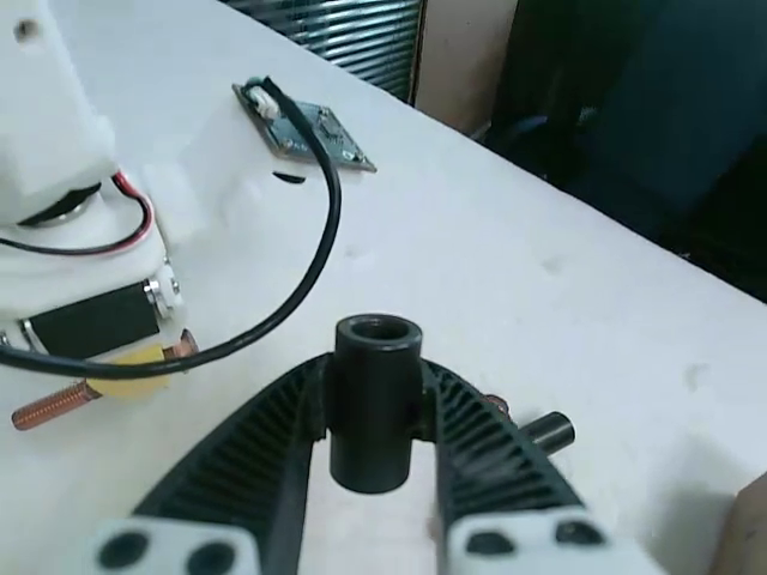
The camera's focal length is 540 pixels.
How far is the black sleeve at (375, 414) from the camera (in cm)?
12.6
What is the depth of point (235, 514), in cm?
8.2
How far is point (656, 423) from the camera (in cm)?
31.1
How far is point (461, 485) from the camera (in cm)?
8.8
